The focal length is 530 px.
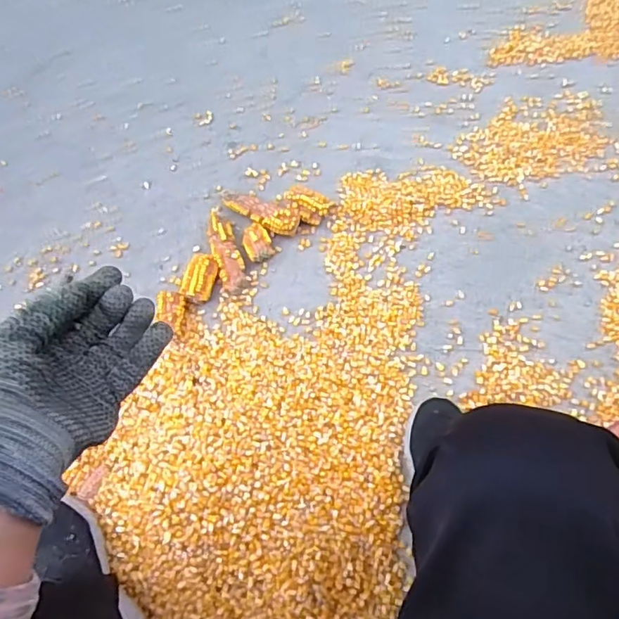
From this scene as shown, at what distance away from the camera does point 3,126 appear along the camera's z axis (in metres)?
1.00

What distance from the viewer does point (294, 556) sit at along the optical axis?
2.118 ft

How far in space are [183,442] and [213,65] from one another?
735 millimetres

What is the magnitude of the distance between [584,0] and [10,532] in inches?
50.55

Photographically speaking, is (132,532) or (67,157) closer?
(132,532)

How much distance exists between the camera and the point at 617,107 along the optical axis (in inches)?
37.36

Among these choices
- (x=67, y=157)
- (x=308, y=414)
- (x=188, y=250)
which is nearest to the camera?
(x=308, y=414)

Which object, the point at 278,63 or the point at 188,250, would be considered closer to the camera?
the point at 188,250

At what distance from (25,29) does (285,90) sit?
2.042 feet

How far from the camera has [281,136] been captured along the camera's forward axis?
953 millimetres

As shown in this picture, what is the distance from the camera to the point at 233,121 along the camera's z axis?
978 mm

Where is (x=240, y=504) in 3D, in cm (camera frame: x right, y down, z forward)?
(-8.7, 24.5, 65.9)

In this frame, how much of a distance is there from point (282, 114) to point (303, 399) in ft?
1.78

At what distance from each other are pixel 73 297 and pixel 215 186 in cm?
63.3

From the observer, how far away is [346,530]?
0.67 m

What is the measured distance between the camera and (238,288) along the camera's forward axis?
82.3cm

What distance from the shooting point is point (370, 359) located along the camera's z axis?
77.0 cm

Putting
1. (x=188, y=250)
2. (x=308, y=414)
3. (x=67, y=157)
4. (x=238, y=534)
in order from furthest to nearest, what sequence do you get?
(x=67, y=157) > (x=188, y=250) > (x=308, y=414) > (x=238, y=534)

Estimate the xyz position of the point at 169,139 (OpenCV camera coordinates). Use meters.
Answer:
(-0.259, -0.313, 0.969)

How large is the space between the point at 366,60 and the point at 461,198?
0.36 m

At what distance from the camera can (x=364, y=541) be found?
2.197 ft

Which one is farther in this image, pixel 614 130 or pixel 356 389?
pixel 614 130

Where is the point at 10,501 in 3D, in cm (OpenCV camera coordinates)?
(-14.6, 9.4, 25.6)
